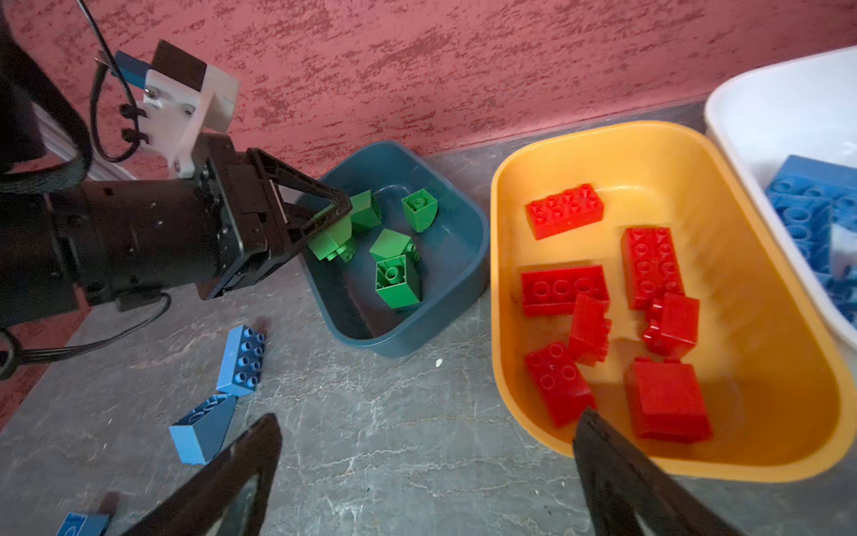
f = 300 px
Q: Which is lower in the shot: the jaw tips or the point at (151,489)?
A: the point at (151,489)
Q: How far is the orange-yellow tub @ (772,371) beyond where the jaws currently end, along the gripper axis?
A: approx. 64 millimetres
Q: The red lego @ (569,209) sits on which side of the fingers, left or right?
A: right
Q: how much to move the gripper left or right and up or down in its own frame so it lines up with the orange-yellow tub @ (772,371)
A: 204 millimetres right, 44 millimetres down
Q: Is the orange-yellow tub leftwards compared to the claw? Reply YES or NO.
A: NO
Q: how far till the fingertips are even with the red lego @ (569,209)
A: approx. 211 millimetres
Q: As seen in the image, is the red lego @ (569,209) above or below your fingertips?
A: above
